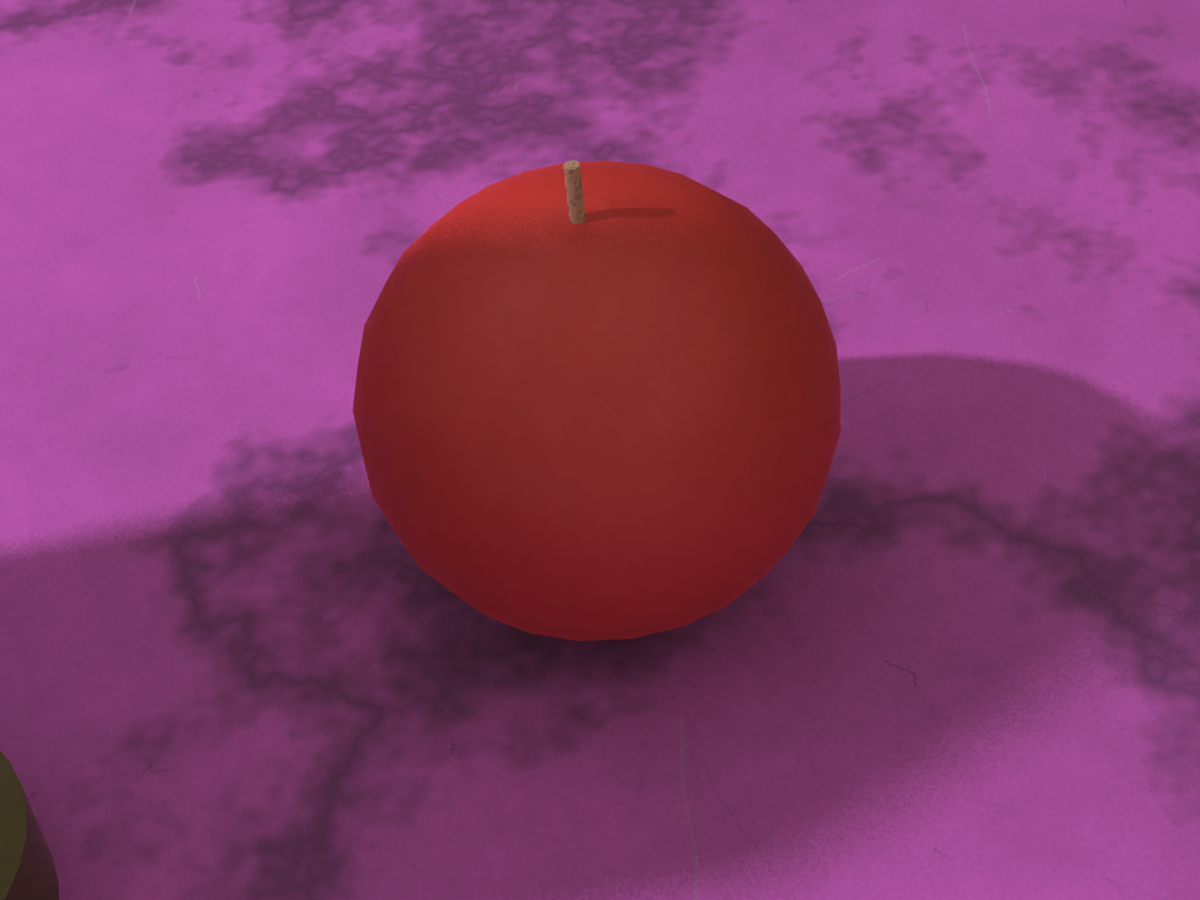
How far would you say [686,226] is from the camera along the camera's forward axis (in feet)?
1.058

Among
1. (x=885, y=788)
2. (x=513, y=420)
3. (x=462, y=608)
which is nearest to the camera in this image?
(x=513, y=420)

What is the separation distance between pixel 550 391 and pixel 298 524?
95 millimetres

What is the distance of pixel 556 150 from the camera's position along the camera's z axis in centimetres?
47.0

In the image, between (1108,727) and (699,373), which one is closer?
(699,373)

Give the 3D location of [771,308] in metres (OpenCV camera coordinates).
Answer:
(0.027, -0.022, 0.321)

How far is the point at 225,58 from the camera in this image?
0.512 m

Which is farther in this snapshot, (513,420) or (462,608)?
(462,608)

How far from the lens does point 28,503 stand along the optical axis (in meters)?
0.397

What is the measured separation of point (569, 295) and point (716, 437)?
0.031m

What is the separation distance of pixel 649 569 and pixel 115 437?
5.46 inches

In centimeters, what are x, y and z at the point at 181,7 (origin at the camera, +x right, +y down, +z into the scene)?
(-10.8, -11.4, 53.2)

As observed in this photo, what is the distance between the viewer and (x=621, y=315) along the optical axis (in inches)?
12.23

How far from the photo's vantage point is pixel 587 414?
30.8cm

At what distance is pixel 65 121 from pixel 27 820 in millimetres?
229

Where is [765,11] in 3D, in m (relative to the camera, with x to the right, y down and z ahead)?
(0.041, -0.107, 0.507)

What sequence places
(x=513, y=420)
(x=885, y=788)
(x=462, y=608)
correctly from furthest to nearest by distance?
(x=462, y=608), (x=885, y=788), (x=513, y=420)

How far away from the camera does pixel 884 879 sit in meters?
0.317

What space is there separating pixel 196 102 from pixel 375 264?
0.085 meters

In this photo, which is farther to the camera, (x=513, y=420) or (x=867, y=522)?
(x=867, y=522)

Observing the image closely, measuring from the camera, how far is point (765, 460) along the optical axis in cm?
31.8

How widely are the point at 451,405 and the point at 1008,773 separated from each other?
0.106 meters

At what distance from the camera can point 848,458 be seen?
387 millimetres
